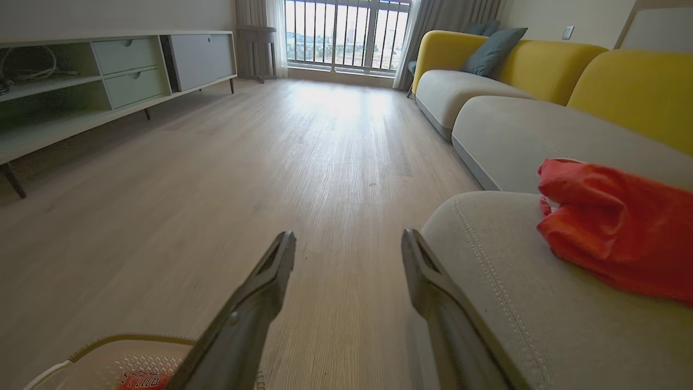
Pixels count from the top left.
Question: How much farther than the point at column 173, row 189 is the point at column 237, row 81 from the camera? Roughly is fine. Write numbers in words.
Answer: one thousand nine hundred sixty-seven millimetres

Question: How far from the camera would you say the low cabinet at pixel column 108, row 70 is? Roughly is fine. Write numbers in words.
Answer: one thousand one hundred eighty-five millimetres

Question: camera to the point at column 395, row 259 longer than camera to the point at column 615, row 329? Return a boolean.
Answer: true

